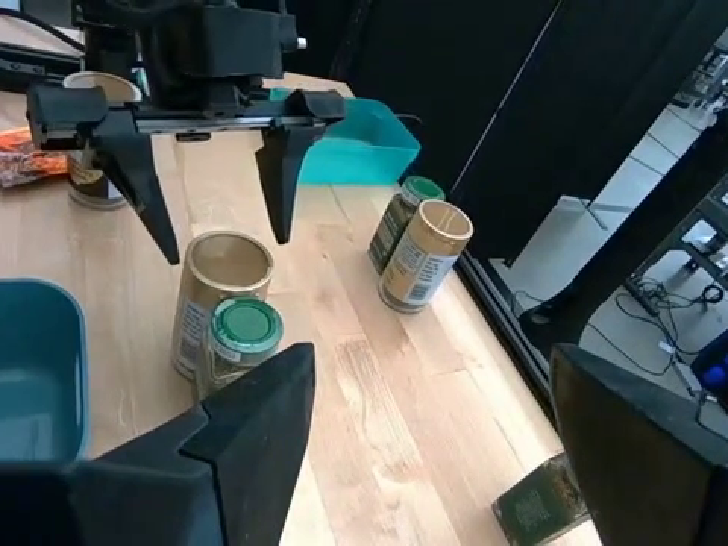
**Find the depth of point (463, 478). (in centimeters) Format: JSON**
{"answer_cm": 40.5}

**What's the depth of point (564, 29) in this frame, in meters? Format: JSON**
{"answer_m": 1.413}

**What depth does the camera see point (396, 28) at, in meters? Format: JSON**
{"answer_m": 1.317}

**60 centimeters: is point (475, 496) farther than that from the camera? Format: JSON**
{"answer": false}

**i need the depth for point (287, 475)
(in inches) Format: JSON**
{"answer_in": 3.3}

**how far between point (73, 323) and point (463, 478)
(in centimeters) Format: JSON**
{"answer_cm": 31.2}

